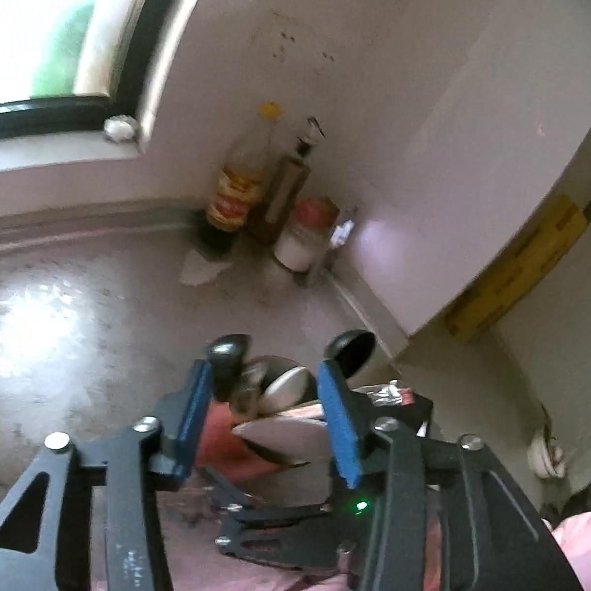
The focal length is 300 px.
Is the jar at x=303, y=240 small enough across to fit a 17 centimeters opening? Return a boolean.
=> True
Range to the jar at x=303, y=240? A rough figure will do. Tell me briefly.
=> About 50 centimeters.
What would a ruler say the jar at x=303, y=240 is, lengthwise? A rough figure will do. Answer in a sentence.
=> It comes to about 14 centimeters.
